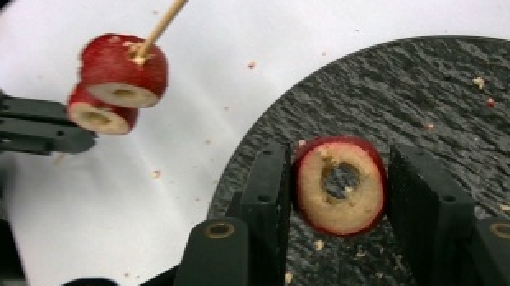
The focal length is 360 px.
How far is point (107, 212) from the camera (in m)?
0.23
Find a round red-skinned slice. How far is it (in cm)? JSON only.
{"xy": [344, 216], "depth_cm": 8.3}
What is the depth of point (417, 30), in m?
0.20
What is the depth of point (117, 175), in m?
0.24
